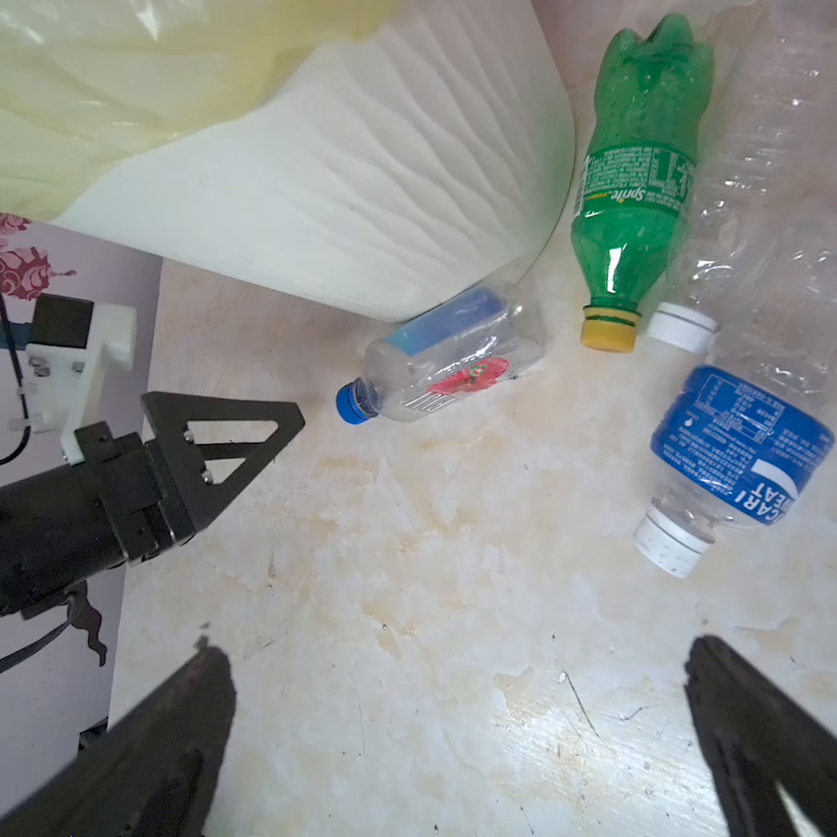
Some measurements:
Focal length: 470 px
<question>fingertips—the green bottle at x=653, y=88 distance (cm)?</question>
<answer>It measures 26.9 cm.</answer>
